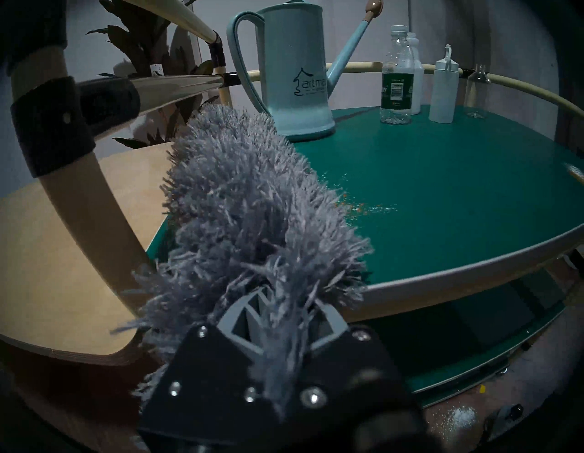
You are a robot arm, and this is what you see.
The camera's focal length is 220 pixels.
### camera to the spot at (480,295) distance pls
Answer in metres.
0.415 m

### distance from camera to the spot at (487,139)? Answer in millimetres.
334 mm

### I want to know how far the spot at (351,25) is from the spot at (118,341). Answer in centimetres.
163.4 cm

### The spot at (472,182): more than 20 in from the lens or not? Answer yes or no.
no

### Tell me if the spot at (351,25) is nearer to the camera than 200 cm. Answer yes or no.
yes

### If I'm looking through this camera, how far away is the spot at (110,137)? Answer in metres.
1.370 m

